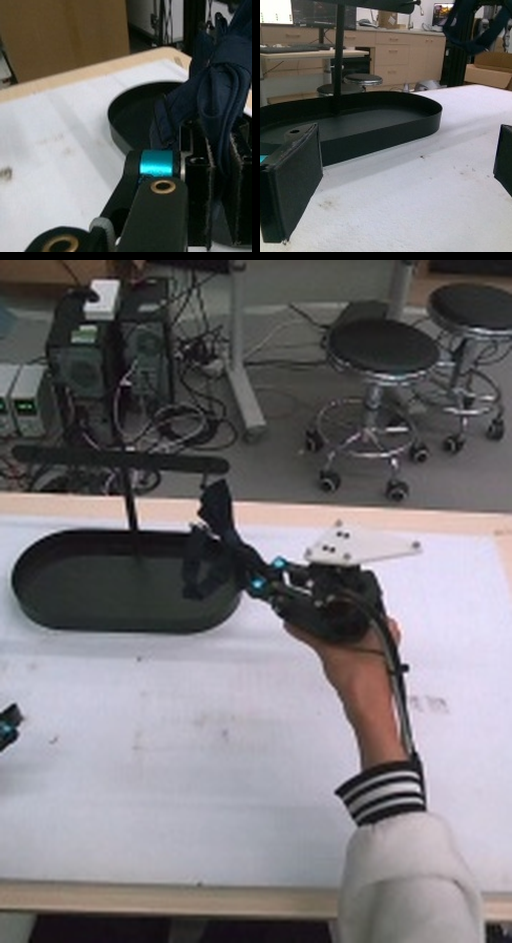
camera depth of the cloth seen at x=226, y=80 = 88 mm.
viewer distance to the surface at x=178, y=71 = 555 mm.
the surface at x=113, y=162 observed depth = 365 mm.
